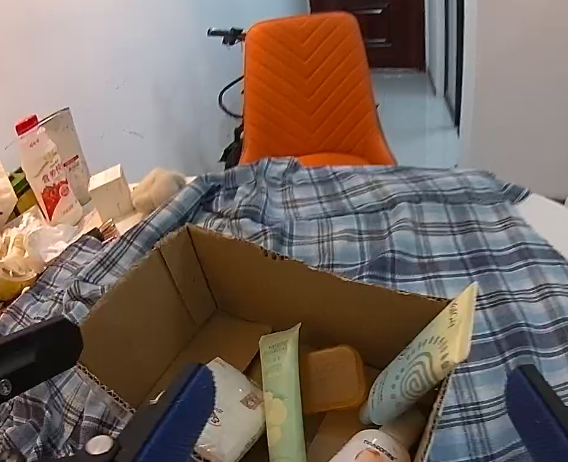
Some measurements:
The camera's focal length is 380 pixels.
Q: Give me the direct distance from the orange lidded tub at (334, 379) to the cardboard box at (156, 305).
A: 14.2 cm
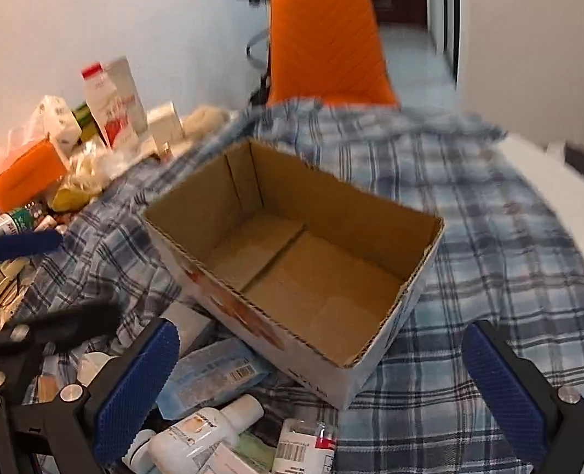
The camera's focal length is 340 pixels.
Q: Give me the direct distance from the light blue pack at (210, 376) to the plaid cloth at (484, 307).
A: 23.2 cm
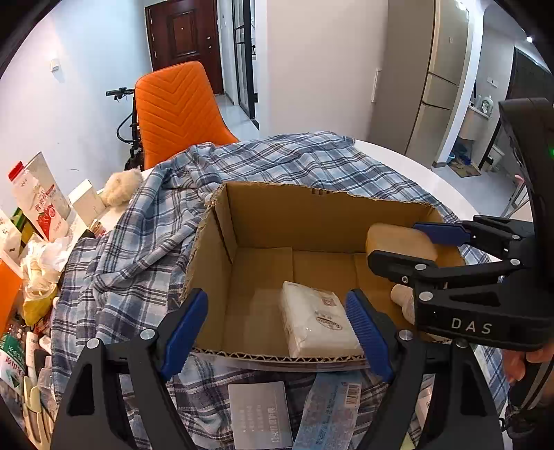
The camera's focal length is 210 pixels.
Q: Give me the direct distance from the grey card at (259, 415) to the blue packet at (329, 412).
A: 5.4 cm
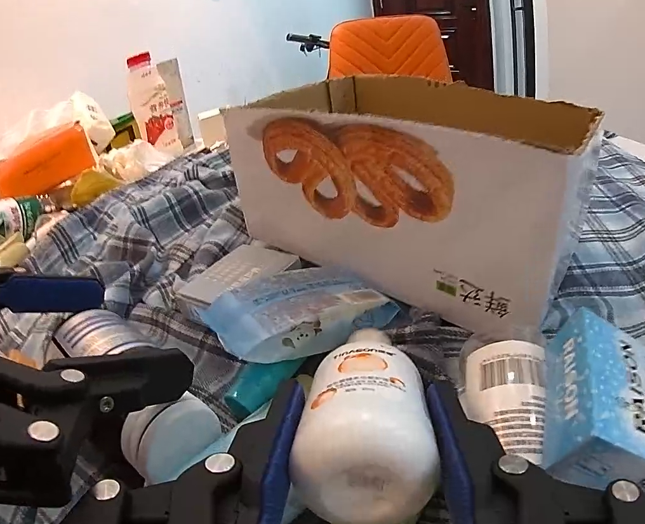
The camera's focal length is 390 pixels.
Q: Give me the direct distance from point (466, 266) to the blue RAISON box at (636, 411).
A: 9.6 cm
